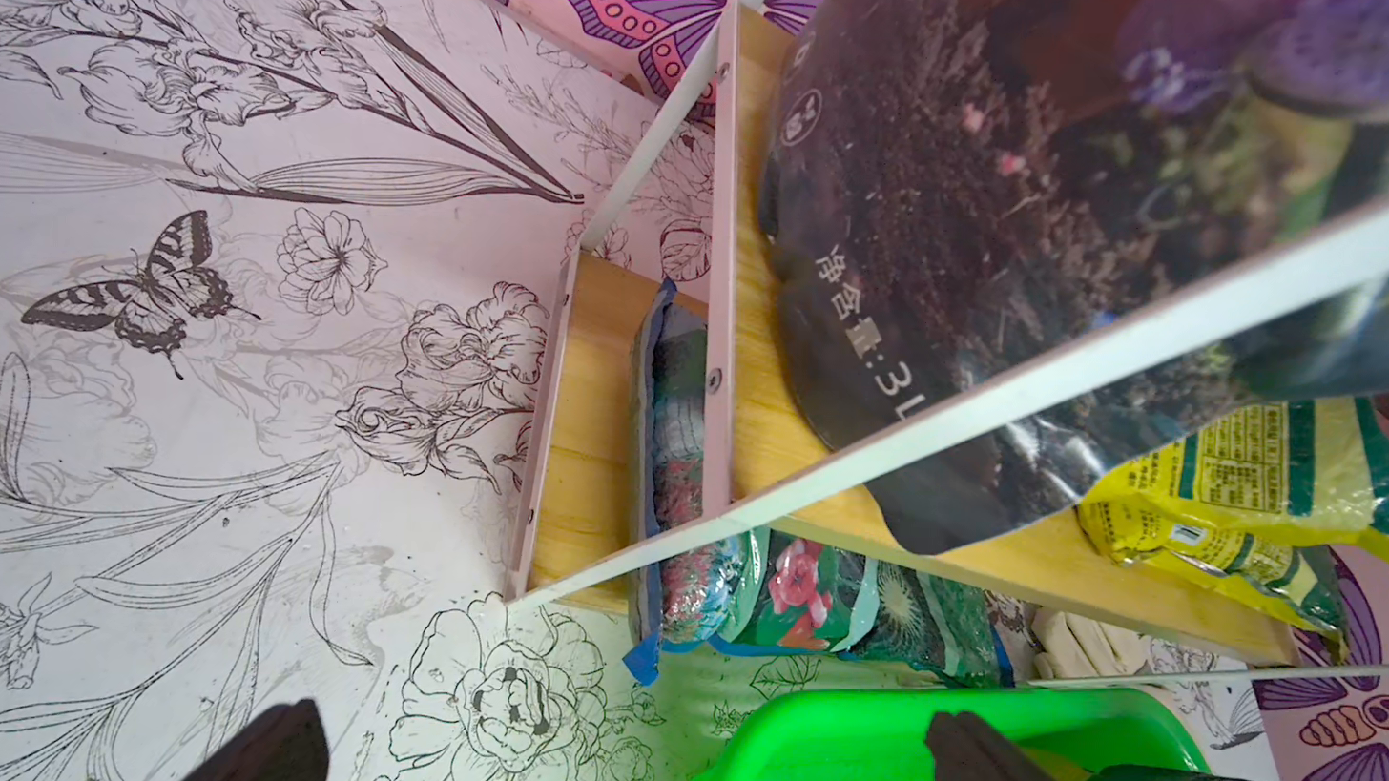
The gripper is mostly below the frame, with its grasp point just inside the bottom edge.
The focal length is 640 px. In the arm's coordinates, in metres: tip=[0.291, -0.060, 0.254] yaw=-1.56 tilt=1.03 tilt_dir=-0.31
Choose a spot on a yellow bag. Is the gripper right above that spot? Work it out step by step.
Yellow bag: pixel (1248, 512)
Where the gripper would land: (375, 745)
Error right in the picture ≈ 0.220 m
Error up in the picture ≈ 0.060 m
Picture right, in the arm's axes = (cos(yaw), sin(yaw)) = (cos(-1.56), sin(-1.56)) = (0.011, -1.000)
Picture up, in the arm's axes = (-sin(yaw), cos(yaw)) = (1.000, 0.011)
Move = error right × picture right + error up × picture up = 0.220 × (0.011, -1.000) + 0.060 × (1.000, 0.011) = (0.062, -0.219) m
Goal = tip + move = (0.291, -0.060) + (0.062, -0.219) = (0.353, -0.279) m
Length of the move = √(0.062² + (-0.219)²) = 0.228 m
Lined up (within 0.02 m)? 0.228 ≥ 0.02, so no
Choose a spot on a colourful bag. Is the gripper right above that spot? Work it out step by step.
Colourful bag: pixel (791, 603)
Where the gripper would land: (375, 745)
Error right in the picture ≈ 0.160 m
Error up in the picture ≈ 0.053 m
Picture right, in the arm's axes = (cos(yaw), sin(yaw)) = (cos(-1.56), sin(-1.56)) = (0.011, -1.000)
Picture up, in the arm's axes = (-sin(yaw), cos(yaw)) = (1.000, 0.011)
Move = error right × picture right + error up × picture up = 0.160 × (0.011, -1.000) + 0.053 × (1.000, 0.011) = (0.055, -0.159) m
Goal = tip + move = (0.291, -0.060) + (0.055, -0.159) = (0.346, -0.219) m
Length of the move = √(0.055² + (-0.159)²) = 0.168 m
Lined up (within 0.02 m)? 0.168 ≥ 0.02, so no
